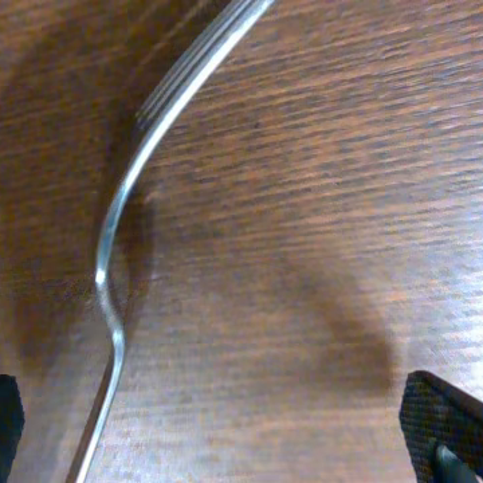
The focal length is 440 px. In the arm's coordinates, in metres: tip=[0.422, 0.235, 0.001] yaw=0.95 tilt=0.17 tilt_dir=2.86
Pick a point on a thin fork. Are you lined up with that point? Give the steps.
Thin fork: pixel (117, 204)
Where the gripper would land: (213, 374)
Gap right in the picture ≈ -0.020 m
Gap up in the picture ≈ 0.041 m
Picture right, in the arm's axes = (cos(yaw), sin(yaw)) = (cos(0.95), sin(0.95)) = (0.582, 0.813)
Picture up, in the arm's axes = (-sin(yaw), cos(yaw)) = (-0.813, 0.582)
Move = gap right × picture right + gap up × picture up = -0.020 × (0.582, 0.813) + 0.041 × (-0.813, 0.582) = (-0.045, 0.008) m
New position = tip + move = (0.422, 0.235) + (-0.045, 0.008) = (0.377, 0.243) m
Distance to move = √((-0.045)² + 0.008²) = 0.046 m
Lined up (within 0.02 m)? 0.046 ≥ 0.02, so no
